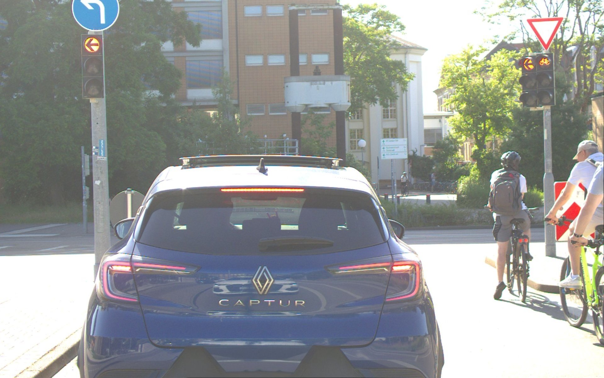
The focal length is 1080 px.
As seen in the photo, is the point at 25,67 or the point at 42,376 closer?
the point at 42,376

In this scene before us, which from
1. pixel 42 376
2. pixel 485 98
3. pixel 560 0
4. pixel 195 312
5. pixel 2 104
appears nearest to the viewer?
pixel 195 312

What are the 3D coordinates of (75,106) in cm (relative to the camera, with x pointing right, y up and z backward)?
(-1079, 373, -5167)

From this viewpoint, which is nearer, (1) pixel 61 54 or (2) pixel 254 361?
(2) pixel 254 361

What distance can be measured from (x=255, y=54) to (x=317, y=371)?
75418mm

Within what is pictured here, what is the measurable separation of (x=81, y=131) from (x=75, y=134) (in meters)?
1.38

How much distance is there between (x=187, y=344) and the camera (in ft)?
15.9

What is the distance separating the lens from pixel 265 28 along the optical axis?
79.5m

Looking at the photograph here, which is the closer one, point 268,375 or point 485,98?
point 268,375

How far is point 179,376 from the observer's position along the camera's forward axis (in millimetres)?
4860

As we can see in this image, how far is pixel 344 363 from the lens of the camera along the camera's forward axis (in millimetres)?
4920

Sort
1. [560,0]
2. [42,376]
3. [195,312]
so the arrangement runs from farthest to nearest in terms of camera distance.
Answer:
[560,0] → [42,376] → [195,312]

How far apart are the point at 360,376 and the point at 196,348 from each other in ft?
2.47

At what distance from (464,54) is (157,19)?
2963 centimetres

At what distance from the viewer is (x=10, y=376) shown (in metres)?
7.50

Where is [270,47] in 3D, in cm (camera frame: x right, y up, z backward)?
(-220, 1005, -7953)

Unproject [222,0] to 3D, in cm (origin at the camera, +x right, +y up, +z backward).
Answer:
(-572, 1357, -7971)

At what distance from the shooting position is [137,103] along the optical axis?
52.6m

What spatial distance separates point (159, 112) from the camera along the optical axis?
207 ft

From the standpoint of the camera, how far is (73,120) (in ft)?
167

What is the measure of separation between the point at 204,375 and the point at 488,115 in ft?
241

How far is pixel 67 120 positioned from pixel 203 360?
4732 centimetres

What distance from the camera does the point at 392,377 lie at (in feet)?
16.0
